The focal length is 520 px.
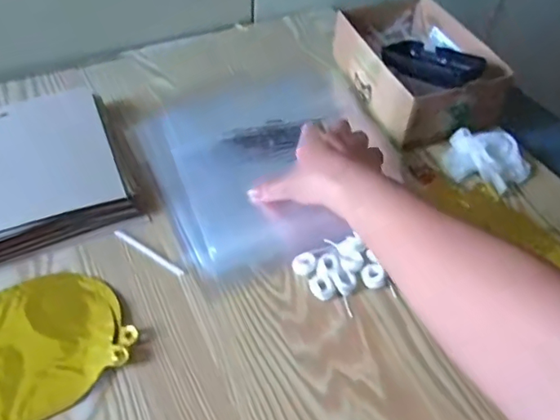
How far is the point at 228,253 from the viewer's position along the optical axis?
46.8cm

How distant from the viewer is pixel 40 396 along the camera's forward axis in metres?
0.38

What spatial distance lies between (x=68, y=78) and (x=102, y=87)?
1.92 inches

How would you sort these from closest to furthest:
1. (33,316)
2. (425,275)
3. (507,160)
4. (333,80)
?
(425,275), (33,316), (507,160), (333,80)

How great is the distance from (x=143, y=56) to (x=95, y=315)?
14.96 inches

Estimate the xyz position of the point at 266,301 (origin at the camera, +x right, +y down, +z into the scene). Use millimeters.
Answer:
(-11, 77, 438)

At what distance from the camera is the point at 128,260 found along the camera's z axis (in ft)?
1.51

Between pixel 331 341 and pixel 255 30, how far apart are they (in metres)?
0.47

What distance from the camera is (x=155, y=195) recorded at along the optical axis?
1.674ft

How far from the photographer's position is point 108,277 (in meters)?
0.45

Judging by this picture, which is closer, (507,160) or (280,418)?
(280,418)

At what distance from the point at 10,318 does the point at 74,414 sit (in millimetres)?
101

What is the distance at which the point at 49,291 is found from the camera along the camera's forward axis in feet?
1.42

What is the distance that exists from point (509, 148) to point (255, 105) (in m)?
0.28

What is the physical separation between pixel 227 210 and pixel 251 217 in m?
0.03

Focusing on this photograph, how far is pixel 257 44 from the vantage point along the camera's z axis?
0.69 m

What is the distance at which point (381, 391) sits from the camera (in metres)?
0.39

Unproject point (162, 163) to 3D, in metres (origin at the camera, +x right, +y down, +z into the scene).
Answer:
(-0.122, -0.049, 0.540)

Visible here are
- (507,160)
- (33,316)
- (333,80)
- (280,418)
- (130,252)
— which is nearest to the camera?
(280,418)

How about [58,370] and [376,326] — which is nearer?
[58,370]

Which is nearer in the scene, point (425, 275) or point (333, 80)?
point (425, 275)

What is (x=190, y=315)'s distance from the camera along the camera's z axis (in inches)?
16.89

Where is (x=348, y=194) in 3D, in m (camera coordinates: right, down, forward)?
(0.051, -0.011, 0.393)
